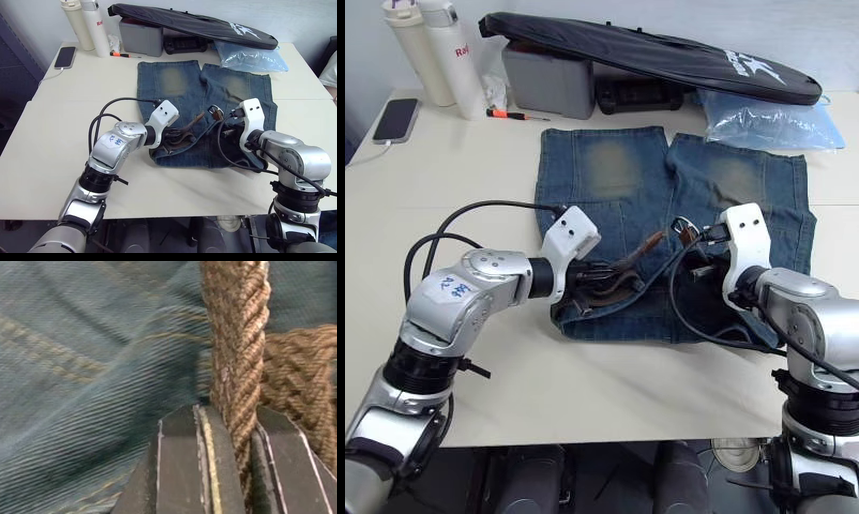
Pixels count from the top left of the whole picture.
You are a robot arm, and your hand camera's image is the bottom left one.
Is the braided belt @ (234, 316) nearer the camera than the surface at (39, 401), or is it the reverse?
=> Pretty sure it's the braided belt @ (234, 316).
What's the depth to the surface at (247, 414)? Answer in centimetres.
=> 7.7 centimetres or so.
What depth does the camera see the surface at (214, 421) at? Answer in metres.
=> It's 0.080 metres away.
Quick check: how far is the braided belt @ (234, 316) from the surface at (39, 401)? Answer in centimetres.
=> About 8.0 centimetres.
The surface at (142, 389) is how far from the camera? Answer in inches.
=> The camera is 5.2 inches from the surface at (142, 389).
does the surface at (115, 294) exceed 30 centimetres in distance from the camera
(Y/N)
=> N
